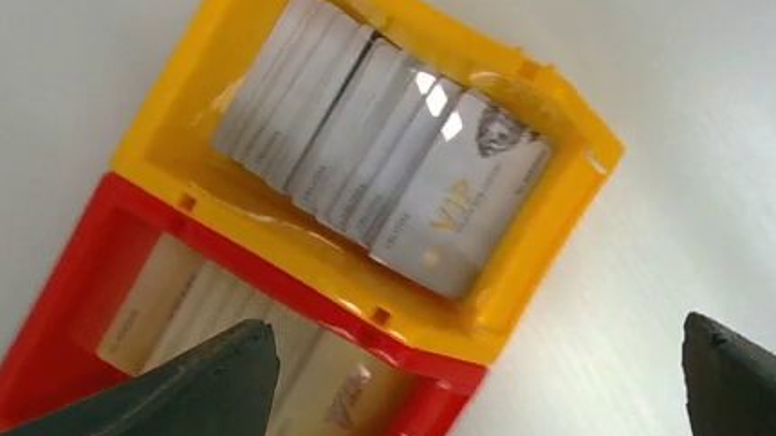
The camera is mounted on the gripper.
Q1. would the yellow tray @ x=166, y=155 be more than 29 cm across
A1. no

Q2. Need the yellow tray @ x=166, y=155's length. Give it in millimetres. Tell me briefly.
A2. In real life, the yellow tray @ x=166, y=155 is about 179 mm long.

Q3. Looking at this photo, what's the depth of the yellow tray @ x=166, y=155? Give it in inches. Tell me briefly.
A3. The yellow tray @ x=166, y=155 lies at roughly 12 in from the camera.

